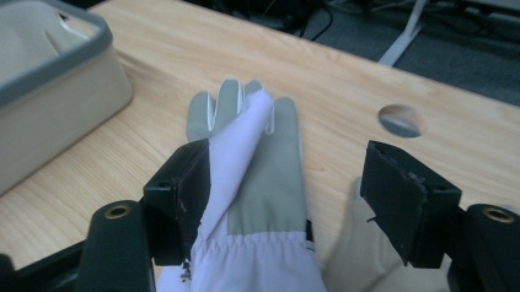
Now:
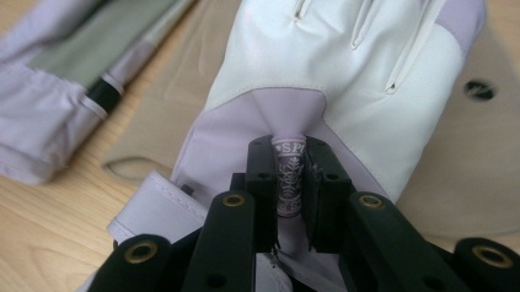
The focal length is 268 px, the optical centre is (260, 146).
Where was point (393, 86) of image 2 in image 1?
out of view
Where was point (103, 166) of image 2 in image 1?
out of view
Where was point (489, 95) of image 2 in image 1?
out of view
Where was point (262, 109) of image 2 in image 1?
out of view
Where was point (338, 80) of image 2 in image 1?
out of view
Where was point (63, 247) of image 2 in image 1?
out of view
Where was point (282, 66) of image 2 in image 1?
out of view
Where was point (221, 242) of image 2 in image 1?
on the gripper
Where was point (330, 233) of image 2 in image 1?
on the gripper
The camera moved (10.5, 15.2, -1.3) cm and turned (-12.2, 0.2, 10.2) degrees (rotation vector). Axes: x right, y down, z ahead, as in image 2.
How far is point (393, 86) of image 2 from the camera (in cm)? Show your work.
Match in image 1: out of view, so can't triangulate
Depth ≈ 9.4 cm
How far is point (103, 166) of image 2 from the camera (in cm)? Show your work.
Match in image 1: out of view, so can't triangulate
Depth ≈ 17.3 cm
